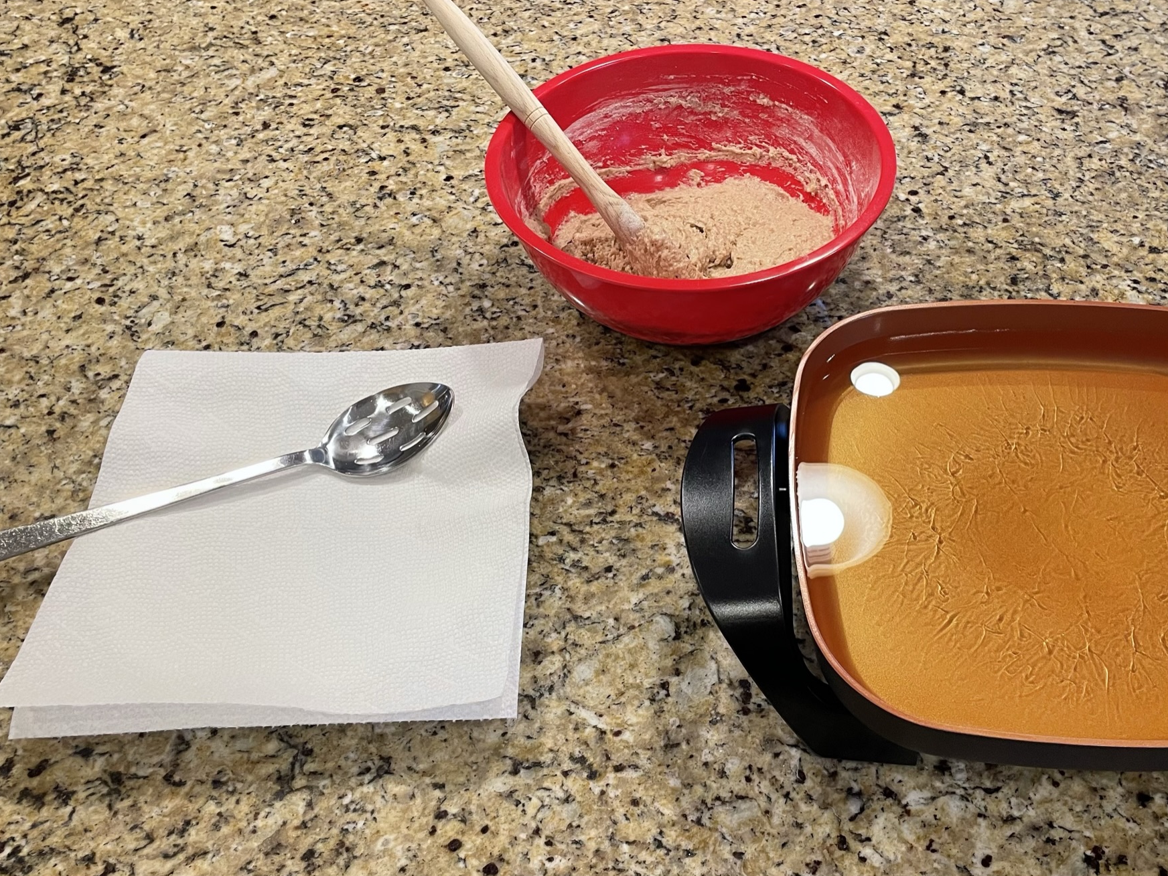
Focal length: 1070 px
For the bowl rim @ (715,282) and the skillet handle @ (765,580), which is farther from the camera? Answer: The bowl rim.
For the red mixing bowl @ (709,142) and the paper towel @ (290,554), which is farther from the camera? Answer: The red mixing bowl.
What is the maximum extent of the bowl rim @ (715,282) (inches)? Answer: 9.2in.
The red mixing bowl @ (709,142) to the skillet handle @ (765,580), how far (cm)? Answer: 39.5cm.
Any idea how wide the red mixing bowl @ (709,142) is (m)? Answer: 0.270m.
